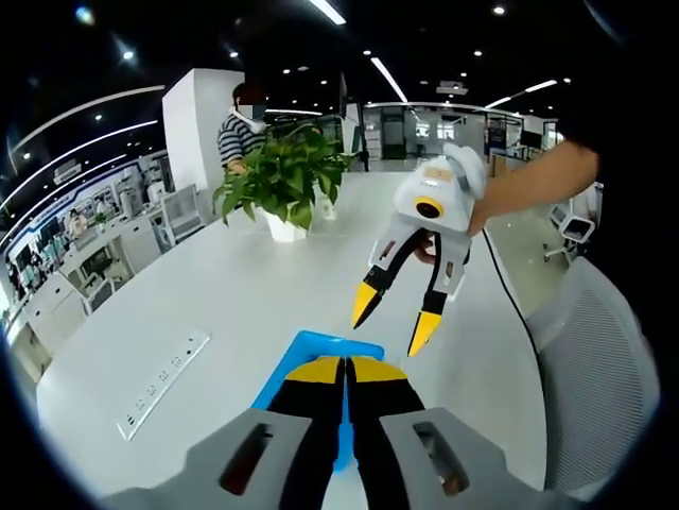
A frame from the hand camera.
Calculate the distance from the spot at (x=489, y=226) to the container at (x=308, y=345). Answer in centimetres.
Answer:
They're about 301.0 cm apart.
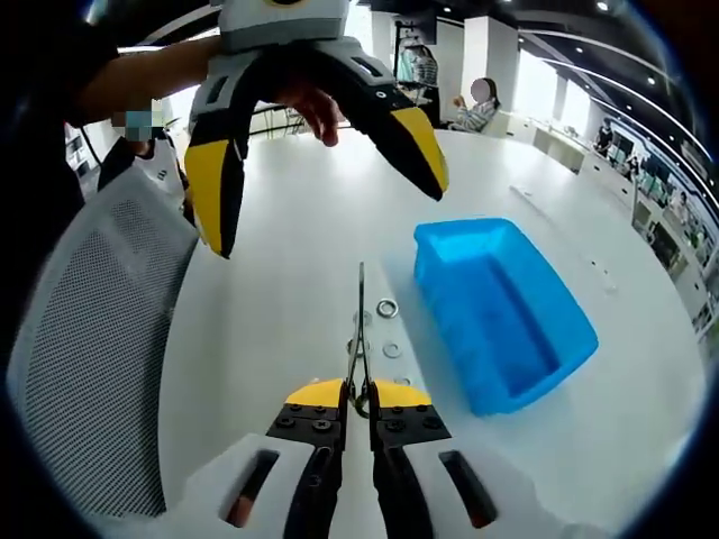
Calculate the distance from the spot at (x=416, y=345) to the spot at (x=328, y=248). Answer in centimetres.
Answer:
They're about 14.2 cm apart.
